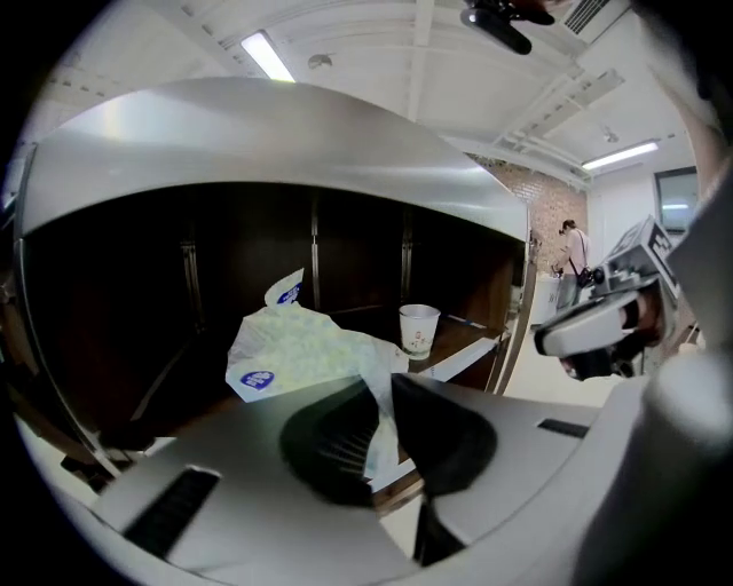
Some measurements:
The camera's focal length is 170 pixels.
Q1. Judging from the image, how far is the spot at (515, 159) from the paper cup at (418, 327) (cm)? Digits only.
A1. 355.4

Q2. How much distance separates the camera from the paper cup at (418, 327) (cm)? Digits only.
A2. 28.3

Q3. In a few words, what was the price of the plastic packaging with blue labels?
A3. The photo cannot show this.

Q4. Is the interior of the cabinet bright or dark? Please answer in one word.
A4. Dark

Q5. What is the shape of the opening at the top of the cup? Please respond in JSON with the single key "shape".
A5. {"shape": "round"}

